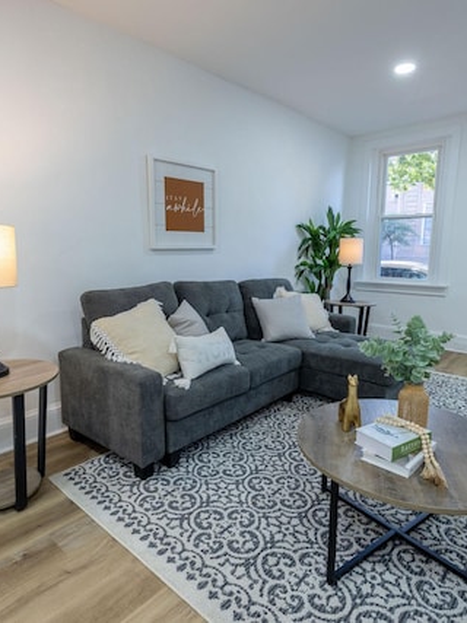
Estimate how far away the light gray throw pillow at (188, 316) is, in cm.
261.9
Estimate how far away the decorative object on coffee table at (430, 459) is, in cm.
134.9
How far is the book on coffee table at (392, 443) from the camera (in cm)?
139.6
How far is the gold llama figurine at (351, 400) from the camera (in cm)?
164.6
